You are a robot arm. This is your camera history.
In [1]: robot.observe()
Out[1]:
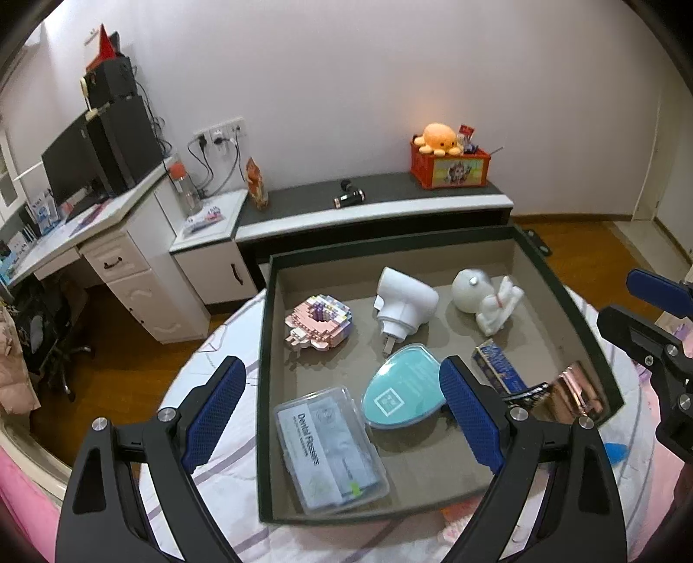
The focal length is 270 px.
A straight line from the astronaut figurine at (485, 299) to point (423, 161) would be 0.982m long.
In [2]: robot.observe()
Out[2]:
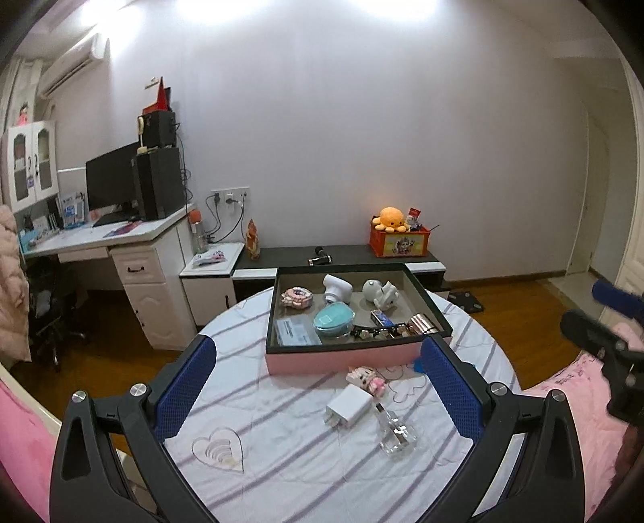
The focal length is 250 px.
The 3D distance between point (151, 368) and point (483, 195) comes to 2.482m.
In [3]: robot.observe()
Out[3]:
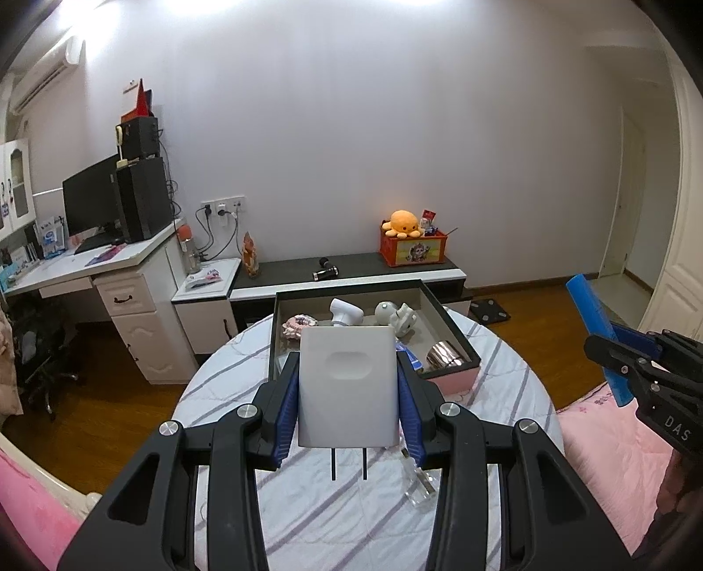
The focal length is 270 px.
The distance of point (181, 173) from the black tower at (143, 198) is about 0.325m.
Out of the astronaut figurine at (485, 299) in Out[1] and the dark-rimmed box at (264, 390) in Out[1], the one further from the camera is the astronaut figurine.
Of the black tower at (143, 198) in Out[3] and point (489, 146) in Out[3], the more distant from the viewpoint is point (489, 146) in Out[3].
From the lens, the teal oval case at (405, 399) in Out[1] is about 0.171m away.
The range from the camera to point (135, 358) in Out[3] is 1.041m.
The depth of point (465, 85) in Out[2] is 1.125m.
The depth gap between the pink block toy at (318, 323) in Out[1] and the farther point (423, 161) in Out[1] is 0.775m.
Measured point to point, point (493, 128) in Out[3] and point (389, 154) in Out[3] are 0.750m apart.
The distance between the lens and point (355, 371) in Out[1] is 0.225m.
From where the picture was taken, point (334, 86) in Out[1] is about 0.896m away.
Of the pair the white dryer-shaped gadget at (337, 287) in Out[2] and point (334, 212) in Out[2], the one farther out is point (334, 212) in Out[2].
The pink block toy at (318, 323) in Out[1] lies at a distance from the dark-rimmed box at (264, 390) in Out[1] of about 0.079m.
